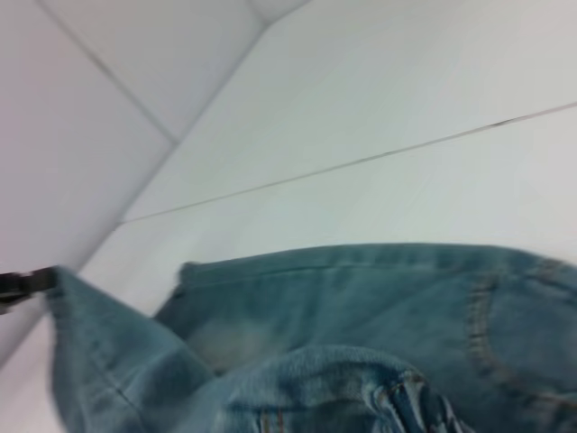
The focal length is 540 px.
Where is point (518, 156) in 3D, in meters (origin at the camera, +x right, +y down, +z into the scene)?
(0.161, -0.044, 0.396)

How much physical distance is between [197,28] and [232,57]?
9.6 centimetres

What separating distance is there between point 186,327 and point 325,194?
18.9cm

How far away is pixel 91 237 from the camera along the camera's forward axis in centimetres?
93.9

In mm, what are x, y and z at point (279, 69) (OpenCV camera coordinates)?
(-28, -266, 986)

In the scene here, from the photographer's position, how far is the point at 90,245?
93.7 centimetres

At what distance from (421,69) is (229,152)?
13.61 inches

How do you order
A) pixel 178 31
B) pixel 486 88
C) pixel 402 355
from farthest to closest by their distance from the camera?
1. pixel 178 31
2. pixel 486 88
3. pixel 402 355

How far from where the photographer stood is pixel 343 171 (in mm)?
555

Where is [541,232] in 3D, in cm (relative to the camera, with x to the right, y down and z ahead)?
(15.0, 0.9, 33.5)

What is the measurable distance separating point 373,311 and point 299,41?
0.77 metres

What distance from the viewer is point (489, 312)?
0.32m

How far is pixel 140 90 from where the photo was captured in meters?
1.00

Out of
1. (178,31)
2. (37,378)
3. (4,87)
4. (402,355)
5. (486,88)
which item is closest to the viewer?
(402,355)

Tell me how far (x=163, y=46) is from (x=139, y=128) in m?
0.17

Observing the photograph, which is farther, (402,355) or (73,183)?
(73,183)

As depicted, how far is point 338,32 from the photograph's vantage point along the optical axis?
90.6 centimetres

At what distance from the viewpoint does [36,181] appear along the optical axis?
0.88 m

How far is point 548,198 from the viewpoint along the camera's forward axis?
35.0 cm

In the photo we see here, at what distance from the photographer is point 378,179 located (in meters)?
0.50

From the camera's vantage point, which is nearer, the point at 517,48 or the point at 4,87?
the point at 517,48

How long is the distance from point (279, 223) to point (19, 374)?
46.2cm

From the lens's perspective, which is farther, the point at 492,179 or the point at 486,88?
the point at 486,88
